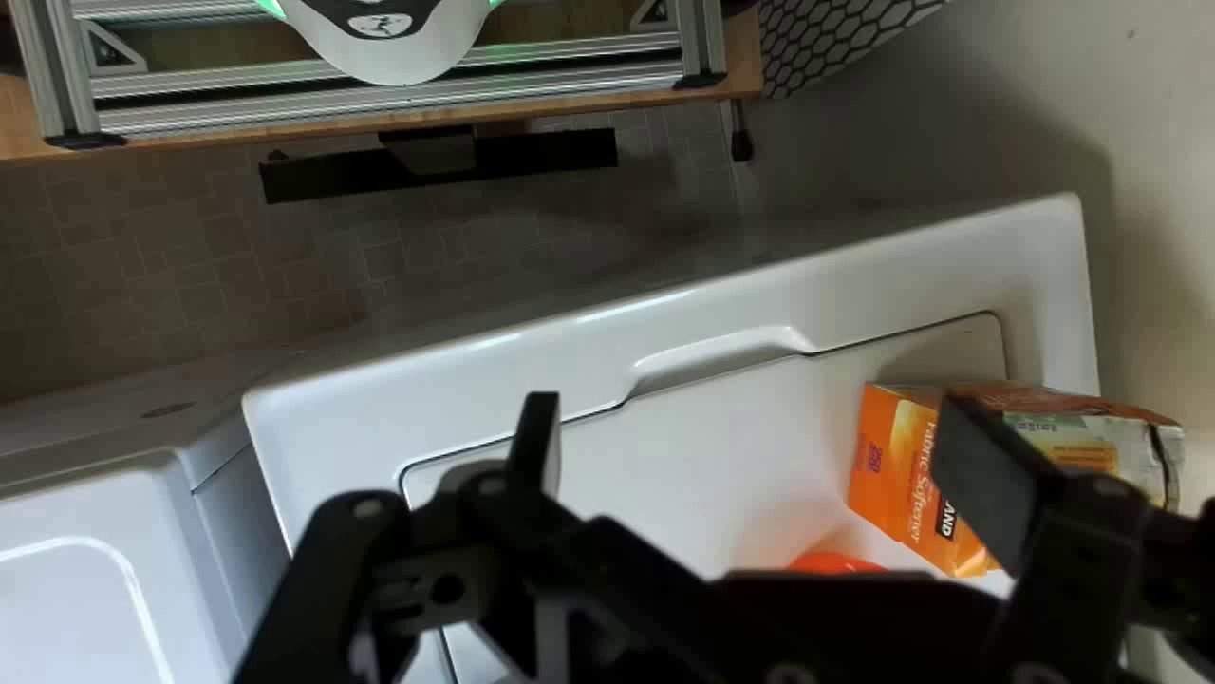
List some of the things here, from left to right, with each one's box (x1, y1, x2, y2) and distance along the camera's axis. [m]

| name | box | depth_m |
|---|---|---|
| white washing machine | [0, 352, 289, 684] | 0.480 |
| aluminum frame | [9, 0, 70, 137] | 0.521 |
| aluminum frame | [47, 0, 100, 133] | 0.538 |
| aluminum frame | [91, 31, 681, 100] | 0.579 |
| aluminum frame | [99, 59, 683, 136] | 0.592 |
| white washing machine | [244, 196, 1098, 684] | 0.549 |
| orange fabric softener box | [849, 384, 994, 577] | 0.509 |

